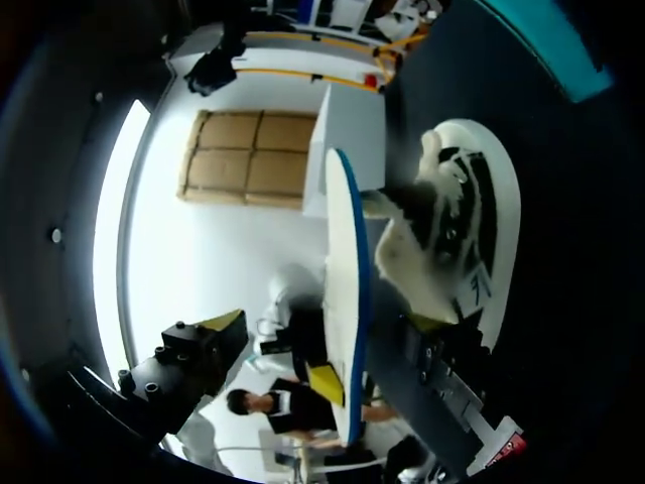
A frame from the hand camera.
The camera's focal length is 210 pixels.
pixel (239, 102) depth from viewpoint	156.4 cm
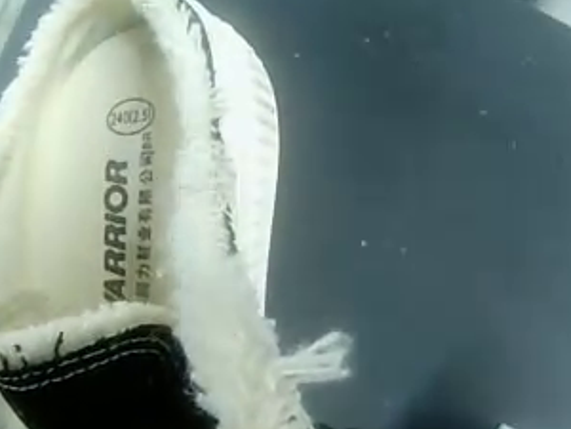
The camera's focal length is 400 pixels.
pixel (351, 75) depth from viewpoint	34.0 cm
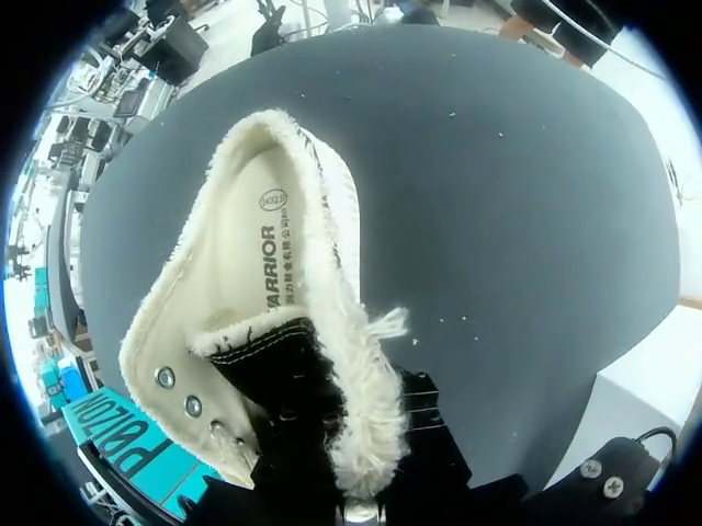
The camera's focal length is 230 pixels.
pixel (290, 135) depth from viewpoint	8.8 cm
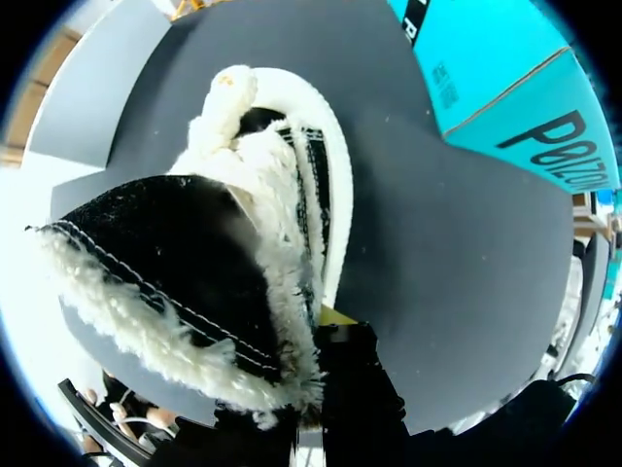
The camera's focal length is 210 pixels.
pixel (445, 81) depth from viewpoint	10.9 cm
